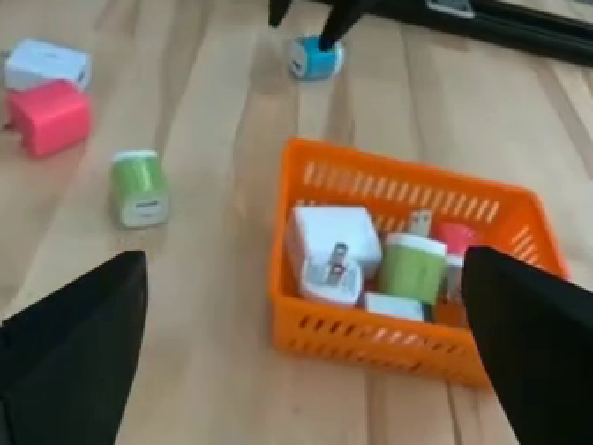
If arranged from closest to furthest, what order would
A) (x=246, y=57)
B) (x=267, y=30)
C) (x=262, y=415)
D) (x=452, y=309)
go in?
(x=262, y=415) < (x=452, y=309) < (x=246, y=57) < (x=267, y=30)

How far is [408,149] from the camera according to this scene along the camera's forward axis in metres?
0.442

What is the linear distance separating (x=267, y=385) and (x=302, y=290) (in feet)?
0.160

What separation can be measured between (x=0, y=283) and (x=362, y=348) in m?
0.182

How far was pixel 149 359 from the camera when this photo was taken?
0.277 metres

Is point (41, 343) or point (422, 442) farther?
point (422, 442)

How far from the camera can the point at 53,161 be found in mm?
344

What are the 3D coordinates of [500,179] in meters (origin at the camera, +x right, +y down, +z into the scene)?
(0.154, -0.034, 0.445)

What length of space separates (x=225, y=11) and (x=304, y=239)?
11.97 inches

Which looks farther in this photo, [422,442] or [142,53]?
[142,53]

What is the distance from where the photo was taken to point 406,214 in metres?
0.349

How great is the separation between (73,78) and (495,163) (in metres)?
0.319

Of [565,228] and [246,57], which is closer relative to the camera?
[565,228]

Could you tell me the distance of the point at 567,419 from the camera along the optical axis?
0.267 ft

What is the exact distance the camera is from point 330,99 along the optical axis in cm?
46.2

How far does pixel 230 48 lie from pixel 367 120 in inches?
5.27

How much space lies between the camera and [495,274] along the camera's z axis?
0.319 feet

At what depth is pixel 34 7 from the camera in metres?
0.452

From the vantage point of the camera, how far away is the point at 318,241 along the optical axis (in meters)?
0.311

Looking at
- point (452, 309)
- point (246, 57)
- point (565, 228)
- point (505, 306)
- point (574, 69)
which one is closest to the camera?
point (505, 306)

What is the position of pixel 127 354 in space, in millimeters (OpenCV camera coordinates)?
(-28, 21, 94)

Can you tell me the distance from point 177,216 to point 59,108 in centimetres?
9.5

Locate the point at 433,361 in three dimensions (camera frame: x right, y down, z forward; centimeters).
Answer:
(6.5, 6.6, 28.7)
